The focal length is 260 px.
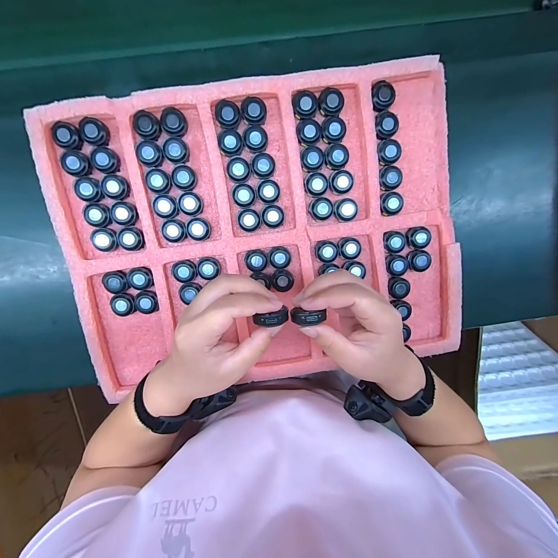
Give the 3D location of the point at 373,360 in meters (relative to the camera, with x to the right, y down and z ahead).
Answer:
(0.079, 0.068, 0.216)

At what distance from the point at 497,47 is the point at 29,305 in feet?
2.31

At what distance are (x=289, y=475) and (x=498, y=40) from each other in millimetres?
560

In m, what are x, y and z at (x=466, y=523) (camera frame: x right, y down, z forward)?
(0.147, 0.193, 0.204)

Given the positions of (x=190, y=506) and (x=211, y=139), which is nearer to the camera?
(x=190, y=506)

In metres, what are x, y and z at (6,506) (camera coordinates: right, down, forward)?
(-0.501, 0.419, 0.478)

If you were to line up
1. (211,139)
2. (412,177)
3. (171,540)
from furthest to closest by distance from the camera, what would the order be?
(412,177), (211,139), (171,540)

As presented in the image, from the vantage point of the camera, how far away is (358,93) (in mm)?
312

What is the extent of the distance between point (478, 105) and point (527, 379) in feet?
2.46

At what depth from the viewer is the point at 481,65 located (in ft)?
1.11

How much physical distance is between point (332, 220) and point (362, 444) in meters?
0.25

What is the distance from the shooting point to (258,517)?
0.679 ft

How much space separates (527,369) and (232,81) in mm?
1002

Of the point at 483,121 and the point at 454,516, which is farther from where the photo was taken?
the point at 483,121

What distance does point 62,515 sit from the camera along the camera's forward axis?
0.24m

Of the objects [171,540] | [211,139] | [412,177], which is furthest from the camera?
[412,177]

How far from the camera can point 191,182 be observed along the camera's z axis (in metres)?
0.31

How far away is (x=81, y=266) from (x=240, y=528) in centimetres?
32.3

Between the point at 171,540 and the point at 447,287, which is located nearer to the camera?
the point at 171,540

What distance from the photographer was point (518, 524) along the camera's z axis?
0.701 ft

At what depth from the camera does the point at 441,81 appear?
0.32 metres

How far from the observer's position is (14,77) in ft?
1.02

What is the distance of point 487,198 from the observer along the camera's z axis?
1.191 feet
